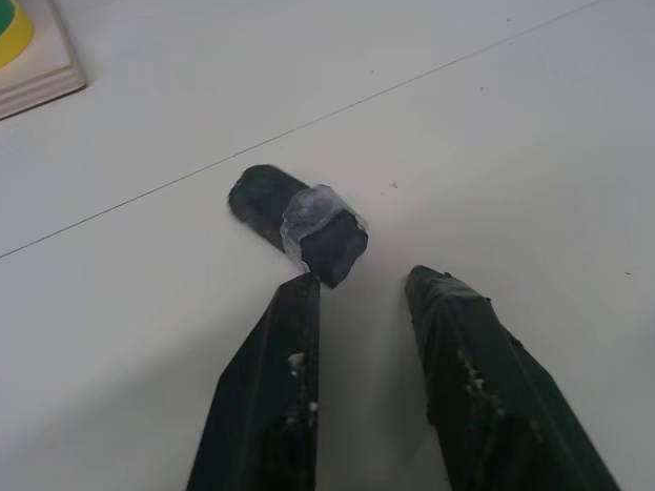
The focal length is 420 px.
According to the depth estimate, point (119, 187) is 13cm from the camera.
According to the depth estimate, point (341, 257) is 10cm from the camera.
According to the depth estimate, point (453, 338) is 7cm from the camera.
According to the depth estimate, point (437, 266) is 11cm from the camera.
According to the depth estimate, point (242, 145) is 14cm from the camera.
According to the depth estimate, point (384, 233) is 11cm from the camera.
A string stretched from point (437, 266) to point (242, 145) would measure 7cm.
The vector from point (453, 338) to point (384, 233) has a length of 5cm.
